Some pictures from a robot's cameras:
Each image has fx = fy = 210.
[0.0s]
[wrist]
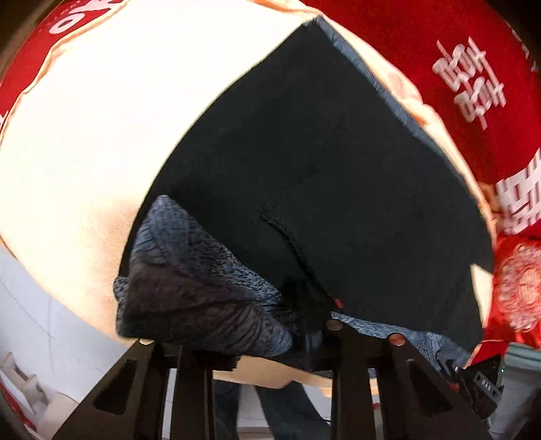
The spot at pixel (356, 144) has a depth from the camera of 14 cm.
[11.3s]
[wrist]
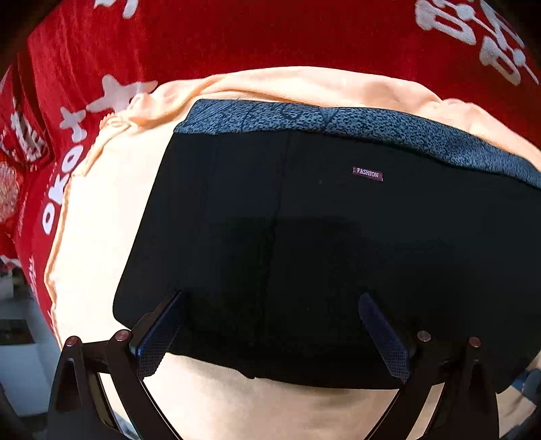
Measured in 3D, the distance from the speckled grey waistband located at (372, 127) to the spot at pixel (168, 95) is 22 cm.
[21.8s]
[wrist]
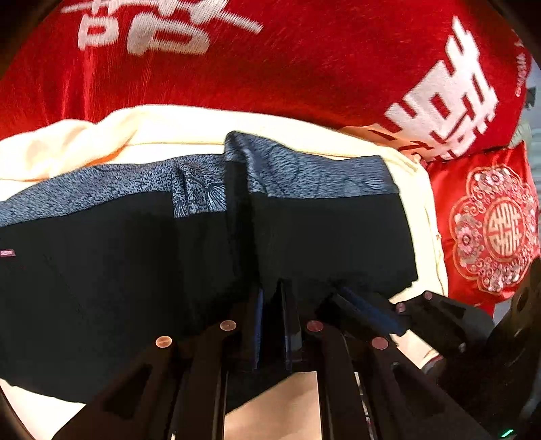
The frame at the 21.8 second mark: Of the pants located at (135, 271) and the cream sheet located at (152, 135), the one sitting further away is the cream sheet.
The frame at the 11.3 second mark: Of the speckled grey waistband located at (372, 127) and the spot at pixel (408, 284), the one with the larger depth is the speckled grey waistband located at (372, 127).
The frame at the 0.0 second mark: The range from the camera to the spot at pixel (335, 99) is 14 cm.
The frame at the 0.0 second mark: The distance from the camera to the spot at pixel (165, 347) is 7 cm.
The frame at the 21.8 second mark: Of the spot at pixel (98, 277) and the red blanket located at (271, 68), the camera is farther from the red blanket located at (271, 68).
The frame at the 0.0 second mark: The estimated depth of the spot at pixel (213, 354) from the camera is 7 cm.
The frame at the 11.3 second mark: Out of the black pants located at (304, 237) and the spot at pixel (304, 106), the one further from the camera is the spot at pixel (304, 106).
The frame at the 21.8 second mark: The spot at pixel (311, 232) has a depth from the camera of 17 cm.
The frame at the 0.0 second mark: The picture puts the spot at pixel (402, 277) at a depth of 15 cm.
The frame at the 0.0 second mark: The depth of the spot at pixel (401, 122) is 20 cm.
